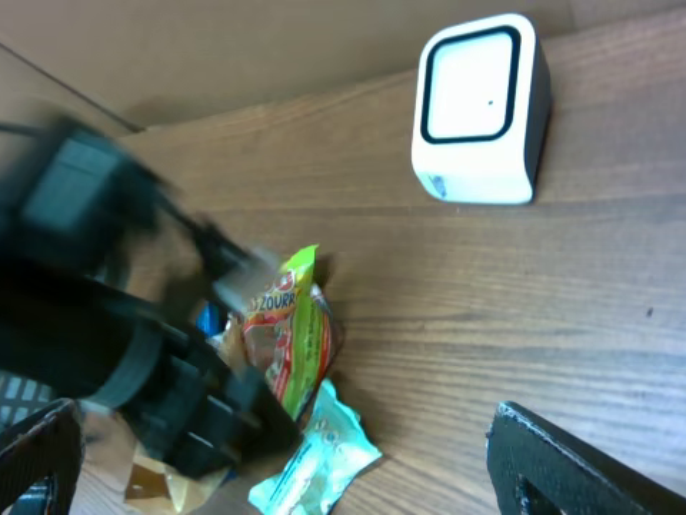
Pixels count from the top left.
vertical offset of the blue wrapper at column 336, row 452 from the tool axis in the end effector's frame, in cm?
23.0 down
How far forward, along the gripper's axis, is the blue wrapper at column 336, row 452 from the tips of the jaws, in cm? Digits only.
20.3
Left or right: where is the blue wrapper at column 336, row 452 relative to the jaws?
right
